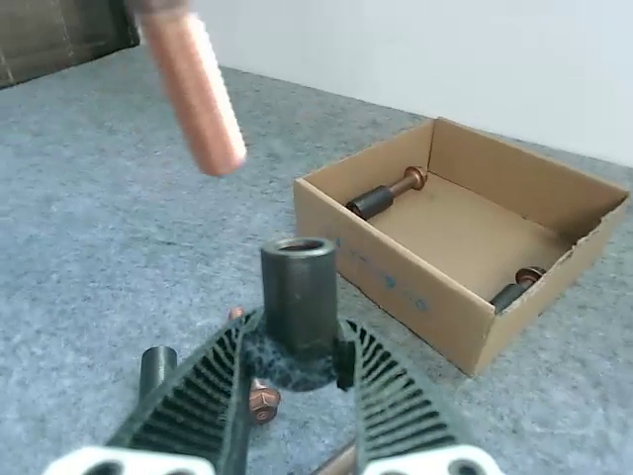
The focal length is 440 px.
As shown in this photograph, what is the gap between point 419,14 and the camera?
434 millimetres

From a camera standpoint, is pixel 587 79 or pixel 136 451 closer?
pixel 136 451

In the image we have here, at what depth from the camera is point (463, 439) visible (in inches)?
3.19

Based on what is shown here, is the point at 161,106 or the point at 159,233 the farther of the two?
the point at 161,106

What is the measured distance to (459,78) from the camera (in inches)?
17.58

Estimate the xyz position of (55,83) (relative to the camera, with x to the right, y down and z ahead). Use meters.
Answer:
(-0.356, -0.202, 0.584)

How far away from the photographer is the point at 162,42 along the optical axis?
0.072 metres

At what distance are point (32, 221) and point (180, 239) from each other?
0.410 ft

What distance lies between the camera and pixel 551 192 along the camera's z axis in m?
0.313

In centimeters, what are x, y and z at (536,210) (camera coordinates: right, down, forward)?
(15.2, -2.0, 32.7)

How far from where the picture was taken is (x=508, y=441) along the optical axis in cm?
20.6

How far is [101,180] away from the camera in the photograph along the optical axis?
39.2 centimetres

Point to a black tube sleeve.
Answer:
(299, 291)

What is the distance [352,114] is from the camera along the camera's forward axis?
49.1 cm

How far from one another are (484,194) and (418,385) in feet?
0.952

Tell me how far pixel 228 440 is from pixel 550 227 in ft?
0.995

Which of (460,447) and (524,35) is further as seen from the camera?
(524,35)

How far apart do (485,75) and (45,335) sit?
41.6cm
